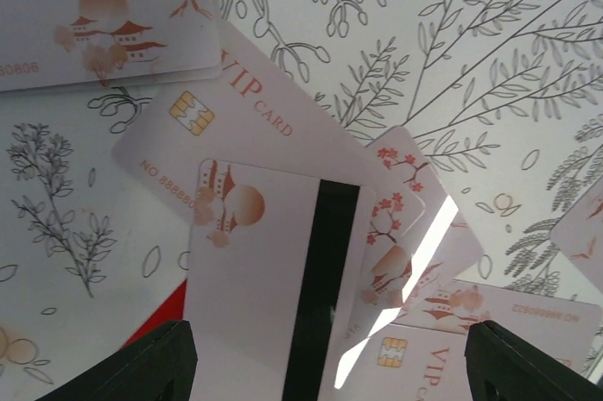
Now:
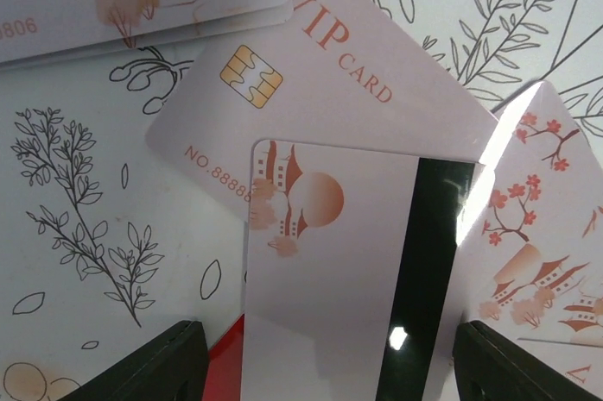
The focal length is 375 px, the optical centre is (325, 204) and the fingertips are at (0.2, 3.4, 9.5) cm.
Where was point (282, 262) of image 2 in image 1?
[217, 251]
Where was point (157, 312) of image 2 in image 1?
[107, 286]
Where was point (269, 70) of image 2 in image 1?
[204, 109]
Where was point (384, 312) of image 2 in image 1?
[294, 293]
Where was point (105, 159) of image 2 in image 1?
[78, 164]
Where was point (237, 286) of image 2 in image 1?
[172, 268]
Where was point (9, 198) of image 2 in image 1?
out of view
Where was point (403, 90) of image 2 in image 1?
[301, 128]
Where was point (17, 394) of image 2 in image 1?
out of view
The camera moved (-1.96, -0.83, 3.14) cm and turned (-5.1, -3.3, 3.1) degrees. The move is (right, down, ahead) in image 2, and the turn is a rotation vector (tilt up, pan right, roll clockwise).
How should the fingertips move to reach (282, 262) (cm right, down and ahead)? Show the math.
Match in image 1: (217, 251)
Lens distortion: small
Corrected for the turn = (217, 251) rotated by (5.1, 3.3, -3.1) degrees = (243, 222)
Parallax in y = 222 - 262 = -40 px
Pixels from centre = 222 - 204 = 18 px
Depth = (focal length · move down - pixels from centre · move ahead) / parallax = (375 · (-0.83) - 18 · 3.14) / (-40) = (-311.25 - 56.52) / (-40) = -367.77 / (-40) = 9.2 cm
Right of the camera = (x - centre x) · depth / focal length = (282 - 325) · 9.2 / 375 = -1.1 cm
Down from the camera = (y - centre y) · depth / focal length = (262 - 204) · 9.2 / 375 = 1.4 cm
Offset = (right, down, depth) - fingertips = (-1.1, 1.4, 9.2) - (0.2, 3.4, 9.5) = (-1.3, -2.0, -0.3) cm
Between the fingers? no
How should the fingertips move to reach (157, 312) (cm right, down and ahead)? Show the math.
Match in image 1: (107, 286)
Lens distortion: small
Corrected for the turn = (107, 286) rotated by (5.1, 3.3, -3.1) degrees = (142, 260)
Parallax in y = 260 - 312 = -52 px
Pixels from centre = 260 - 204 = 56 px
Depth = (focal length · move down - pixels from centre · move ahead) / parallax = (375 · (-0.83) - 56 · 3.14) / (-52) = (-311.25 - 175.84) / (-52) = -487.09 / (-52) = 9.4 cm
Right of the camera = (x - centre x) · depth / focal length = (157 - 325) · 9.4 / 375 = -4.2 cm
Down from the camera = (y - centre y) · depth / focal length = (312 - 204) · 9.4 / 375 = 2.7 cm
Offset = (right, down, depth) - fingertips = (-4.2, 2.7, 9.4) - (0.2, 3.4, 9.5) = (-4.4, -0.7, -0.1) cm
Between the fingers? maybe
